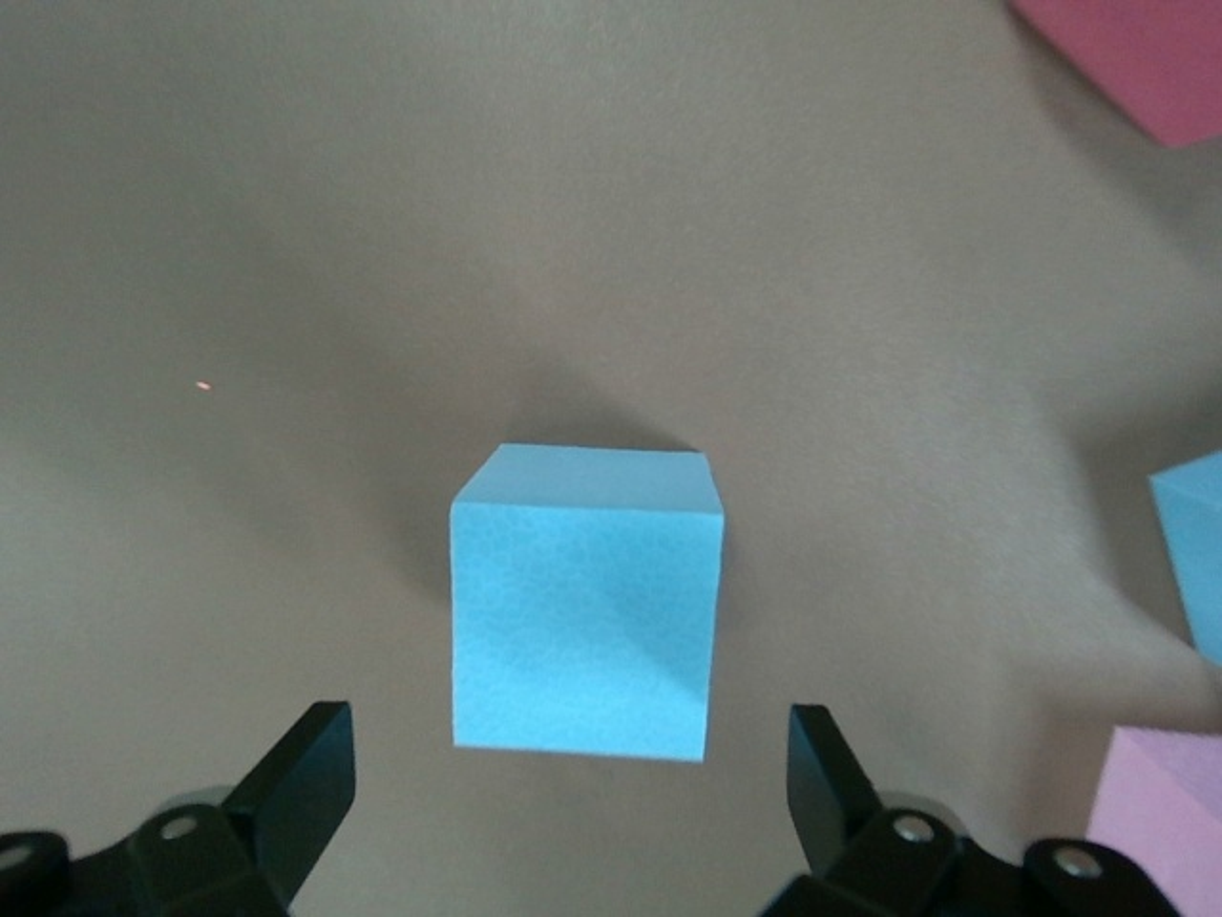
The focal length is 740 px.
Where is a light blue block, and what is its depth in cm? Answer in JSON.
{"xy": [587, 610], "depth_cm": 15.5}
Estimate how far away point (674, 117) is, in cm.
19.3
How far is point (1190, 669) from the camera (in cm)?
22.3
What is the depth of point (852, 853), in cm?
9.9
